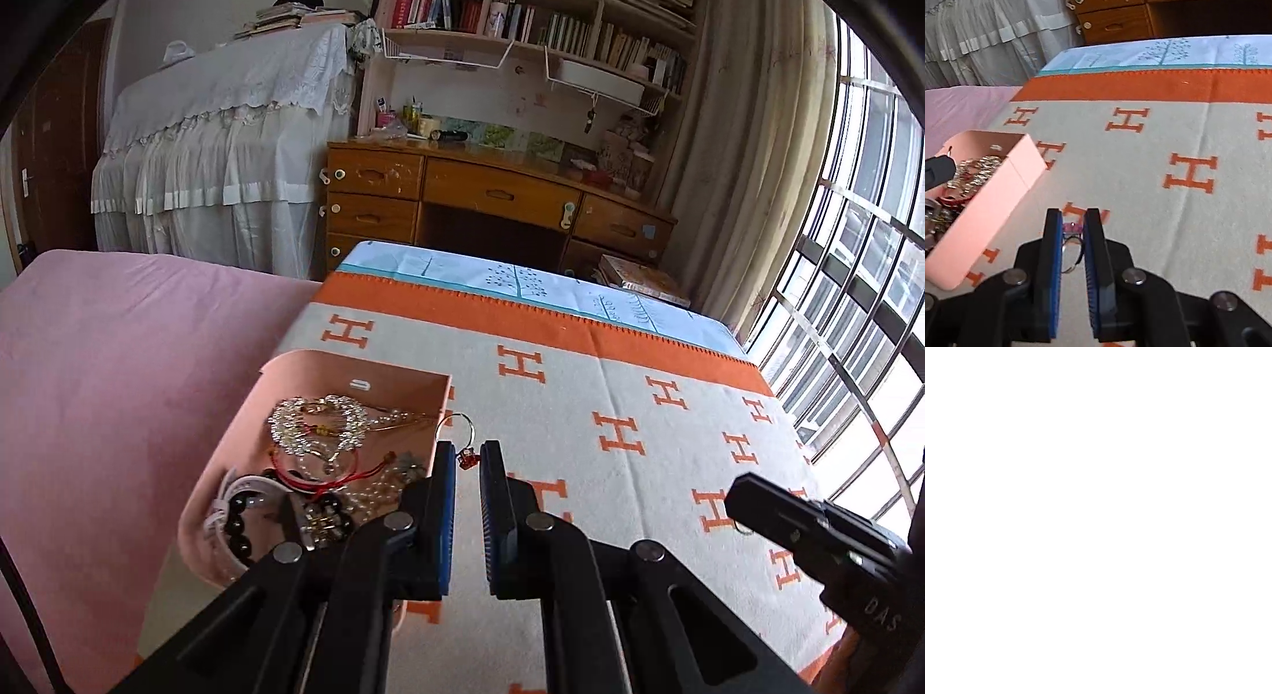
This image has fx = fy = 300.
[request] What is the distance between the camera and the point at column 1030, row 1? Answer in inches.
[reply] About 45 in
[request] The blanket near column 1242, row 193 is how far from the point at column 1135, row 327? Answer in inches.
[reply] About 8 in
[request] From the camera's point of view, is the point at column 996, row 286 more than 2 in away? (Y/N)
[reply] Y
